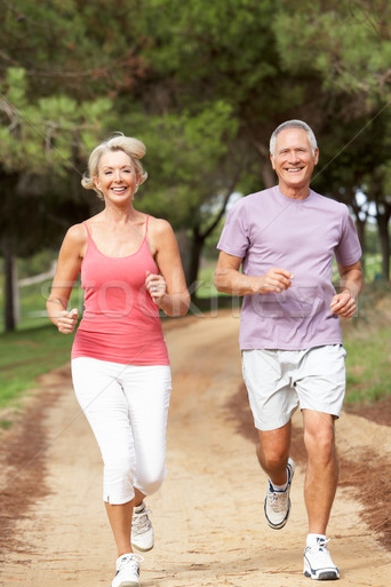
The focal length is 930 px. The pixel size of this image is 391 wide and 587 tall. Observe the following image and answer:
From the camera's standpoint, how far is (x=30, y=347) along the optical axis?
83.7 ft

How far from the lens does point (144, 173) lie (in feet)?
17.2

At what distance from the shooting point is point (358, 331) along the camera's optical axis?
50.8 ft

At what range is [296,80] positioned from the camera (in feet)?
84.4

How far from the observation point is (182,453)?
33.0 ft

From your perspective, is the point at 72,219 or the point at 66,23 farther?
the point at 72,219

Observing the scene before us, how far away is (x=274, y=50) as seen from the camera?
24.6m

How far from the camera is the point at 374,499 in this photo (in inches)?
265

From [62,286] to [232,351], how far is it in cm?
1421

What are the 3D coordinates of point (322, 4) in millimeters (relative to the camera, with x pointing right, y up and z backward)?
(2265, 5138, -16511)

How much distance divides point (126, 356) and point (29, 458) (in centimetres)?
541

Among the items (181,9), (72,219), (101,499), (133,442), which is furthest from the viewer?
(72,219)

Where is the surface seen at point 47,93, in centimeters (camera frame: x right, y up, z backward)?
(-291, 393, -1829)

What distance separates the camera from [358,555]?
5273mm

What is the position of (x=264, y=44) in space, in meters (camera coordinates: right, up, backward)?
(1.79, 6.43, -24.00)

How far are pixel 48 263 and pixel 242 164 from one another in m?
37.2

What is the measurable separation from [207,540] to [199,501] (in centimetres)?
144

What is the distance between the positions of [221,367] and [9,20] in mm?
7516

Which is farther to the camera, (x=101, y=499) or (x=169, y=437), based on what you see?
(x=169, y=437)

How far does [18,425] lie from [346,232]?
761cm

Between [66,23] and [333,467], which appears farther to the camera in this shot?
[66,23]

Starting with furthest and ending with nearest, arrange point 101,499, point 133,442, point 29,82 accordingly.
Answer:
point 29,82 > point 101,499 > point 133,442

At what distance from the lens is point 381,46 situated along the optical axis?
50.4 feet
